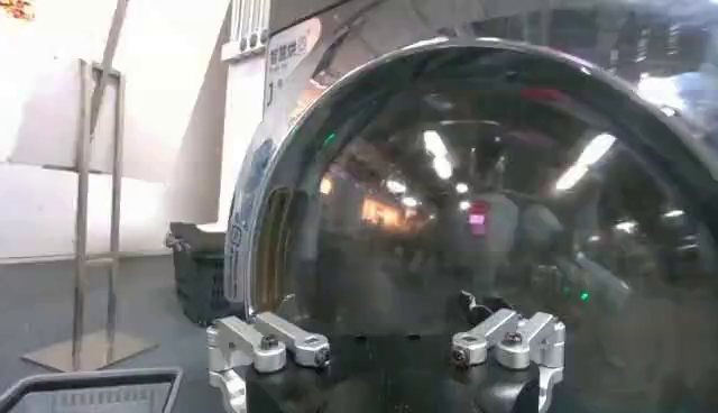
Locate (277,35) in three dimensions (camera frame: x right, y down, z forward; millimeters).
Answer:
(-109, -229, 472)

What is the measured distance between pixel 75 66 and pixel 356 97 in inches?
51.69

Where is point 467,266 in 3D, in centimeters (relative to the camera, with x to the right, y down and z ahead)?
(9.2, 4.8, 32.1)

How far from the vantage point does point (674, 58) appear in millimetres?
190

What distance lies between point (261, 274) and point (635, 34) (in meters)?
0.37

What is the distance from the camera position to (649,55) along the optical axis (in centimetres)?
19.7

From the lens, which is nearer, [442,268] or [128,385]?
[442,268]

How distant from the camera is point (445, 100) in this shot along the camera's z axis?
293mm

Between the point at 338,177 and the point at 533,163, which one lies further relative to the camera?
the point at 338,177

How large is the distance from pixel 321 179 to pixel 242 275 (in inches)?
5.34

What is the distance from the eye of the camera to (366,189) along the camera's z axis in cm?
37.7

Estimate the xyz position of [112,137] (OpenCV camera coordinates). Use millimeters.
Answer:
(-894, -267, 1298)

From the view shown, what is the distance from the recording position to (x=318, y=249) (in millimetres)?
425

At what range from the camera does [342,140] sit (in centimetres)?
35.1

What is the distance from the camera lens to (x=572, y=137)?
0.751ft

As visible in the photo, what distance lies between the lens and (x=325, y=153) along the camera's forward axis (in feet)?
1.22

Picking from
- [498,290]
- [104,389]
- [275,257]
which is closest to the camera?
[498,290]

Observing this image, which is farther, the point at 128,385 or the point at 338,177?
the point at 128,385

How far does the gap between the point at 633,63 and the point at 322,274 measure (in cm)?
33.6

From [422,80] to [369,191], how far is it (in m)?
0.12

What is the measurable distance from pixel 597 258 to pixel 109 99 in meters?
1.52

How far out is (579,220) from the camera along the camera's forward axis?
0.781ft

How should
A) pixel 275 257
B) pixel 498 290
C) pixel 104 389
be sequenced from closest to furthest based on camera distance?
1. pixel 498 290
2. pixel 275 257
3. pixel 104 389
